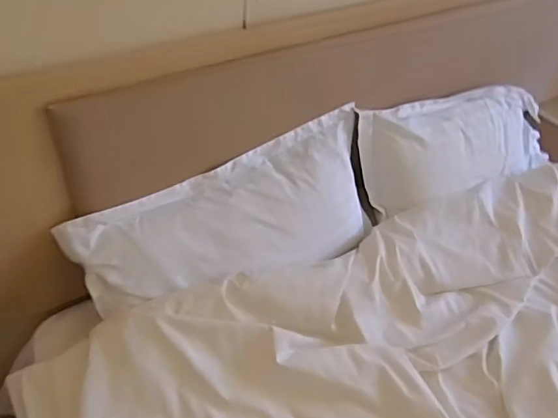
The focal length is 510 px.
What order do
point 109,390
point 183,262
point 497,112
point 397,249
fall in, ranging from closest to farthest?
point 109,390 → point 183,262 → point 397,249 → point 497,112

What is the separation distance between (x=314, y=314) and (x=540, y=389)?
1.612 ft

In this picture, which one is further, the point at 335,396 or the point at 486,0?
the point at 486,0

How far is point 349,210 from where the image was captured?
4.391 feet

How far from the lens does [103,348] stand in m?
1.011

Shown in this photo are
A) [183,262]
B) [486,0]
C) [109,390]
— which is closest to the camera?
[109,390]

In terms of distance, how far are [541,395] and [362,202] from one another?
614 millimetres

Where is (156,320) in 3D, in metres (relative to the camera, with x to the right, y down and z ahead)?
(-0.245, 0.222, 1.025)

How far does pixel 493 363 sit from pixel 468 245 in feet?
1.111

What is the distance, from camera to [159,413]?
3.173 feet

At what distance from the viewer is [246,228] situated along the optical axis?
115.9 centimetres

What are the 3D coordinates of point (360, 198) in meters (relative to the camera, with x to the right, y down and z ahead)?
(0.219, -0.029, 1.382)

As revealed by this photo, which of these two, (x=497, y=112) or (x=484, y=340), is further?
(x=497, y=112)

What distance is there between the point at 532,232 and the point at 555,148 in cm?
60.8

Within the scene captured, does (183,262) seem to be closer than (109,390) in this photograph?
No

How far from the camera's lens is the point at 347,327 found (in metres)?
1.135

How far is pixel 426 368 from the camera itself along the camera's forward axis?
109.8 cm

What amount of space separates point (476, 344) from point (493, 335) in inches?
2.13

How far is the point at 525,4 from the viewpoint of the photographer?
1.873m

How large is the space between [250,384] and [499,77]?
1.679m

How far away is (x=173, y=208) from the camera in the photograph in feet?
3.633

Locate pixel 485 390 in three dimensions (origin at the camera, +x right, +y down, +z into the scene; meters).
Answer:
(0.434, 0.383, 1.080)

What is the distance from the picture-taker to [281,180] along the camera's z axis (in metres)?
1.206
